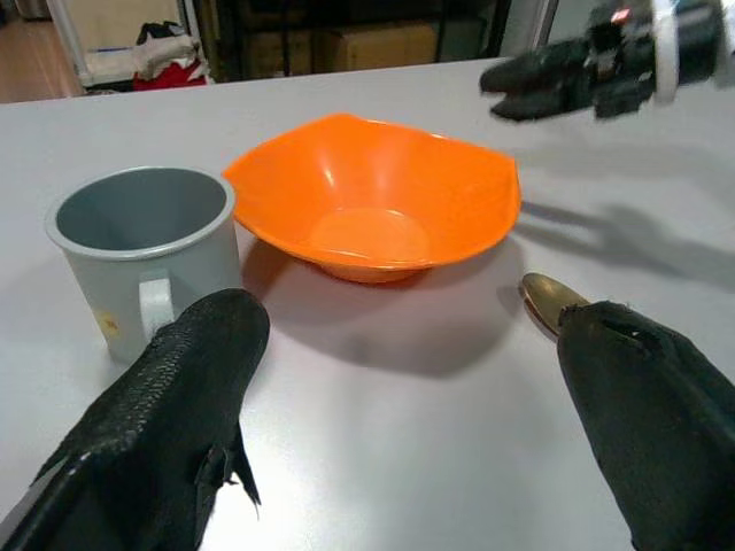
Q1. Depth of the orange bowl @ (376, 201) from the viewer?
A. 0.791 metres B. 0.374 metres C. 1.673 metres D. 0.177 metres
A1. B

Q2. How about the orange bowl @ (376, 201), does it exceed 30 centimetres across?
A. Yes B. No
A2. B

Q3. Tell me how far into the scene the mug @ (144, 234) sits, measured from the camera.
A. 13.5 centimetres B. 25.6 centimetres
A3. B

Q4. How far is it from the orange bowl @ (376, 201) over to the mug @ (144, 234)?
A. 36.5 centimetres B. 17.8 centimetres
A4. B

